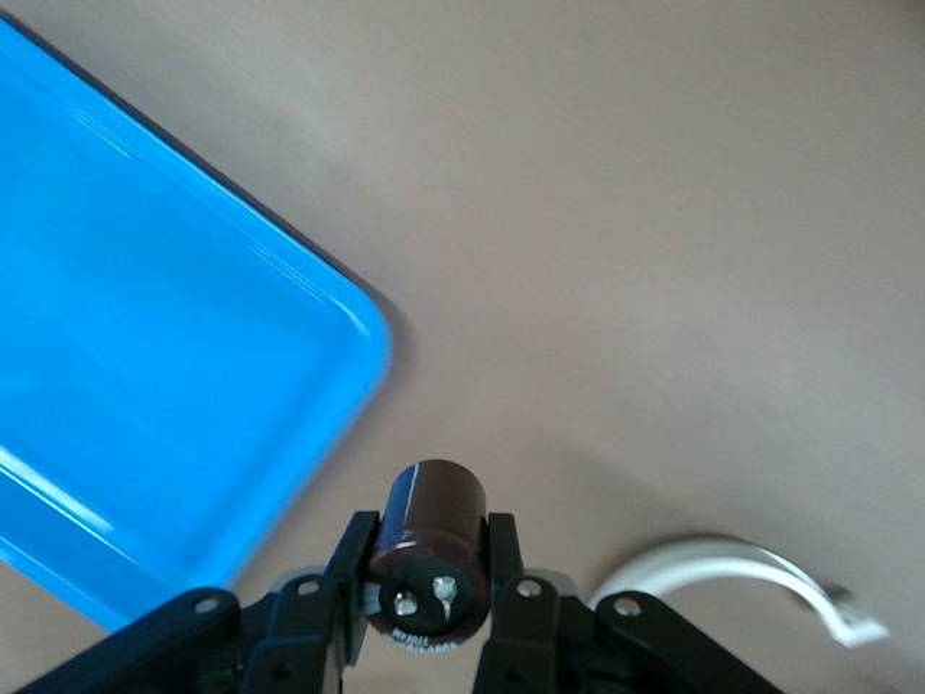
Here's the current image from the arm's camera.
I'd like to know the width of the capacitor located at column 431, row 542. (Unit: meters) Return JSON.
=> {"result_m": 0.027}
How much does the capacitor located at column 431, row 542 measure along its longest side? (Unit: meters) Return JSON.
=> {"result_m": 0.052}
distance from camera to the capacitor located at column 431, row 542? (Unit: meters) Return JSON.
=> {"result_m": 0.127}
